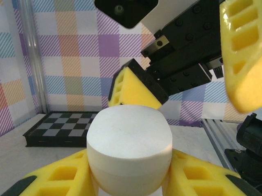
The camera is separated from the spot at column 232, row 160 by 16.8 in.
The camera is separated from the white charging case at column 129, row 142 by 2.5 in.
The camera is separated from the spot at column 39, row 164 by 16.8 in.
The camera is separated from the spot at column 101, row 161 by 2.4 in.
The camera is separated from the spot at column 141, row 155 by 2.3 in.
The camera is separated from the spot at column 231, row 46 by 2.9 in.
